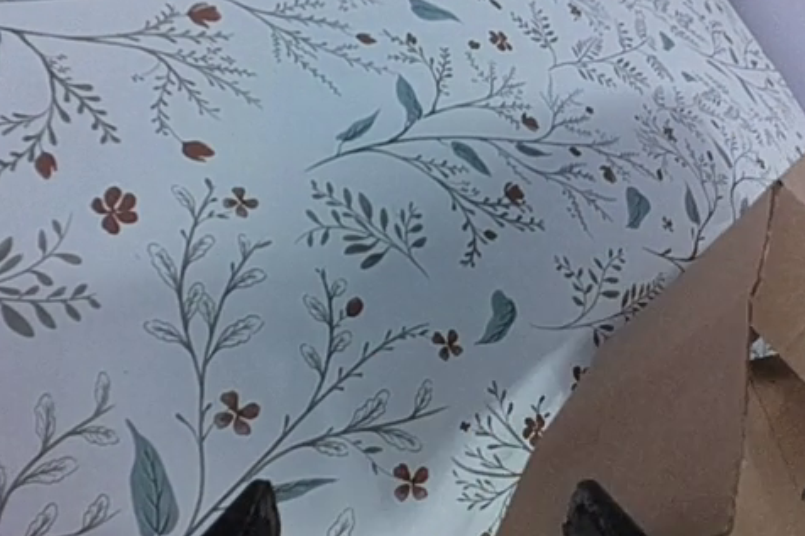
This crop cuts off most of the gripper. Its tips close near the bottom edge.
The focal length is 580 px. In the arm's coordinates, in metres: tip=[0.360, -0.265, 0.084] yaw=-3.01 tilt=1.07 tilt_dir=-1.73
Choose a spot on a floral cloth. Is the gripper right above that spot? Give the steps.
Floral cloth: pixel (298, 136)
Going straight down, the gripper lands at: (295, 521)
Offset right in the picture ≈ -0.014 m
Offset up in the picture ≈ 0.144 m
Picture right, in the arm's axes = (cos(yaw), sin(yaw)) = (cos(-3.01), sin(-3.01)) = (-0.991, -0.131)
Picture up, in the arm's axes = (-sin(yaw), cos(yaw)) = (0.131, -0.991)
Move = offset right × picture right + offset up × picture up = -0.014 × (-0.991, -0.131) + 0.144 × (0.131, -0.991) = (0.033, -0.141) m
New position = tip + move = (0.360, -0.265) + (0.033, -0.141) = (0.393, -0.406) m
Distance to move = √(0.033² + (-0.141)²) = 0.145 m
Lined up (within 0.02 m)? 0.145 ≥ 0.02, so no
